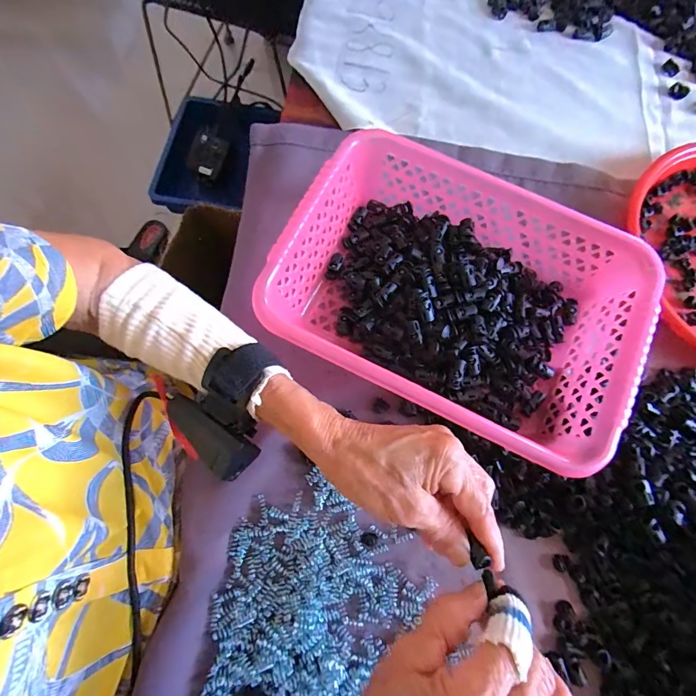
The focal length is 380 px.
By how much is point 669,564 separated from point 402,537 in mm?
211

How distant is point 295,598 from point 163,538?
0.118 metres

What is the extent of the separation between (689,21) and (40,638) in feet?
2.892

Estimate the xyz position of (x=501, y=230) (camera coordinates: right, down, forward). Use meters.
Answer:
(0.153, -0.117, 0.384)

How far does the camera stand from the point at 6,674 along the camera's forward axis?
0.192 metres

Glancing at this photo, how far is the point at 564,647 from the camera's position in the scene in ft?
1.037

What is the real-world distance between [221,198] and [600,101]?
0.625 meters

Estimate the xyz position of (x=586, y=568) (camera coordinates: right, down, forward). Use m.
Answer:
(0.205, 0.190, 0.331)

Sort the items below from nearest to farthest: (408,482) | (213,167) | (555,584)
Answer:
(408,482), (555,584), (213,167)

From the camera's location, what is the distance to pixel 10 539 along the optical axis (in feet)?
0.644

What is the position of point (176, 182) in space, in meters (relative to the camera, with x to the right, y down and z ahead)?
(-0.335, -0.323, 0.751)

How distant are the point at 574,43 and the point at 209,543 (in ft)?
2.351

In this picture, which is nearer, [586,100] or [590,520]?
[590,520]

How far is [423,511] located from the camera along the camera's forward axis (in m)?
0.220

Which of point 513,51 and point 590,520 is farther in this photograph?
point 513,51

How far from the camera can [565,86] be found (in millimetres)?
489

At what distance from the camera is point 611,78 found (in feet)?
1.591

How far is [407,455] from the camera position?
224 millimetres

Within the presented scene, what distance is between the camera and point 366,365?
304mm

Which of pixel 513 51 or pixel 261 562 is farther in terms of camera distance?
pixel 513 51

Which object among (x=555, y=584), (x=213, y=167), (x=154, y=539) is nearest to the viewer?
(x=154, y=539)

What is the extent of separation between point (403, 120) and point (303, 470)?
1.362 feet

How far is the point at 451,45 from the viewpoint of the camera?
49.1 cm
